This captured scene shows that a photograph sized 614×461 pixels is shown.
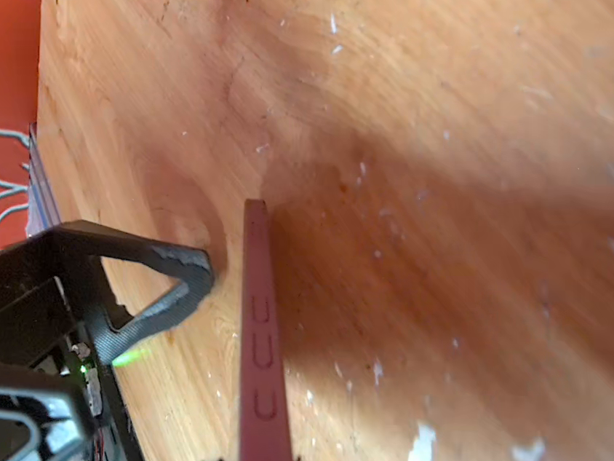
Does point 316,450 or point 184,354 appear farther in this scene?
point 184,354

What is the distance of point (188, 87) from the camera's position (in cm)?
22.5

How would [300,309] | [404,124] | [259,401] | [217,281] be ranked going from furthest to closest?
[217,281], [300,309], [404,124], [259,401]

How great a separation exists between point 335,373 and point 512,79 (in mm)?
99

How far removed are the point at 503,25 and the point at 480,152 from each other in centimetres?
2.6

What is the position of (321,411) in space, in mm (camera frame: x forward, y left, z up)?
(173, -4, -58)

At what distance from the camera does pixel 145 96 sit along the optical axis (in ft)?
0.88

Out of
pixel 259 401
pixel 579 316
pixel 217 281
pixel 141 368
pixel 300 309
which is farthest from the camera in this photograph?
pixel 141 368

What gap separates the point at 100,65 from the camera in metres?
0.32

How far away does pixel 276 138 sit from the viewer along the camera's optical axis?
0.18 metres

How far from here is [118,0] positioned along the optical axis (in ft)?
0.93

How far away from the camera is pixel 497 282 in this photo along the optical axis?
11.9cm

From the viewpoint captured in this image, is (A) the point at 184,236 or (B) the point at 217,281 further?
(A) the point at 184,236

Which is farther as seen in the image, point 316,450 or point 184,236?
point 184,236

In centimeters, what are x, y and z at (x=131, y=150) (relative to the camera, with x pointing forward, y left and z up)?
(29.4, 11.1, 4.7)

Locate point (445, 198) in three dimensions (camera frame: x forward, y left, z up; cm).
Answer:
(12.6, -3.3, 0.8)

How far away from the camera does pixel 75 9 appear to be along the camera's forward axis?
35.6 cm

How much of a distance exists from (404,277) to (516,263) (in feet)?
0.10

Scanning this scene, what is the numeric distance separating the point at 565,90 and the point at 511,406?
0.07 meters

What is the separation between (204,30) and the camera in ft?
0.69

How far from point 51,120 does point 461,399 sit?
459 millimetres

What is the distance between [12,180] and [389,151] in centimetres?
60.5

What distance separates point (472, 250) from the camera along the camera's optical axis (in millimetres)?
122
